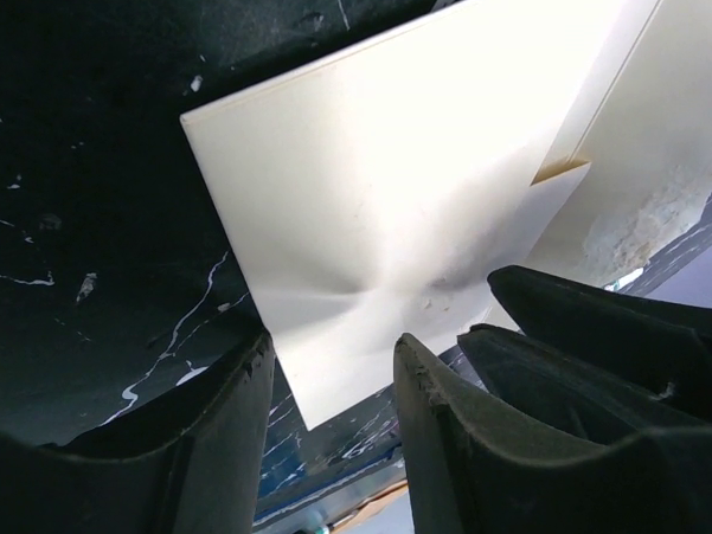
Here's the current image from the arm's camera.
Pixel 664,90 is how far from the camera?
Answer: 0.143 m
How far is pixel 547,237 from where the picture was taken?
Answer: 0.207 m
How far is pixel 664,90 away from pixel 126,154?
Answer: 0.141 m
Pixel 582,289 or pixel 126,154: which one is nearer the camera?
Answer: pixel 126,154
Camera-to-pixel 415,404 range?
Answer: 0.104 m
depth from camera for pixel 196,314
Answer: 0.119 m
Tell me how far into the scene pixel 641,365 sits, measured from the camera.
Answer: 0.179 m
